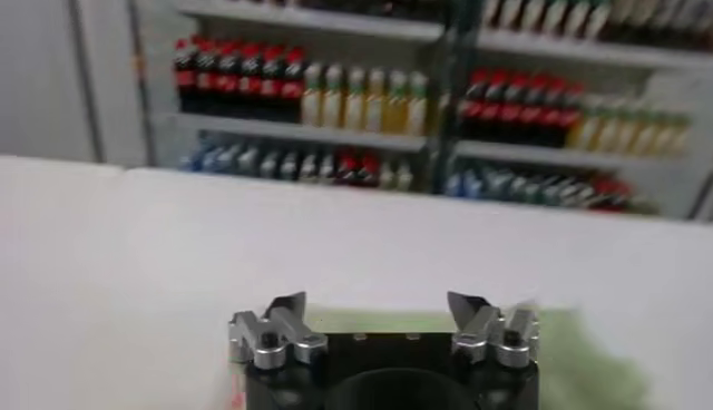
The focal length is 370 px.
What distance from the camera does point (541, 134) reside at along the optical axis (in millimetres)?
1330

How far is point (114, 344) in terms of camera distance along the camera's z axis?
0.291 m

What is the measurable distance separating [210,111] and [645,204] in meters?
1.651

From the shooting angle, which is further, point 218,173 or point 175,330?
point 218,173

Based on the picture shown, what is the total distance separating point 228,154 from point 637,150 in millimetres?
1501

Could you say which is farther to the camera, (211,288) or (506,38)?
(506,38)

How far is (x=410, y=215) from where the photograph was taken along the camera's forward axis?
558 millimetres

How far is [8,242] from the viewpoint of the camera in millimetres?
387

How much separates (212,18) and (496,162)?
127.1 cm

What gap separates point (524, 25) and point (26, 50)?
213.3 centimetres

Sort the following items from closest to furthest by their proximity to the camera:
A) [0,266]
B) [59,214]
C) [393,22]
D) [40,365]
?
1. [40,365]
2. [0,266]
3. [59,214]
4. [393,22]

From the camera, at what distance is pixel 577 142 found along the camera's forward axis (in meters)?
1.329

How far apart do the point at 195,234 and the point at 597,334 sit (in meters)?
0.462

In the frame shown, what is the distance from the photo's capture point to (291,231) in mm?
479

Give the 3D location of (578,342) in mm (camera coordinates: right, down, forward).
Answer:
(218, 133, 361)

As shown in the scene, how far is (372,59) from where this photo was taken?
146.6 cm

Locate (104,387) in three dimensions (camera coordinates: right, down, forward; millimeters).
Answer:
(-183, 128, 259)

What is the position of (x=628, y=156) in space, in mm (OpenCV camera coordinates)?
(995, -192, 1340)

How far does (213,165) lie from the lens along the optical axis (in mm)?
1302

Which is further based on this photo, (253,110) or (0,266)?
(253,110)

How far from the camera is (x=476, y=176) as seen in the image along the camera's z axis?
4.910 feet

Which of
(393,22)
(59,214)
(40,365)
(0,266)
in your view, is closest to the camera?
(40,365)

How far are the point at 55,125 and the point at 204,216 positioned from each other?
1.935m
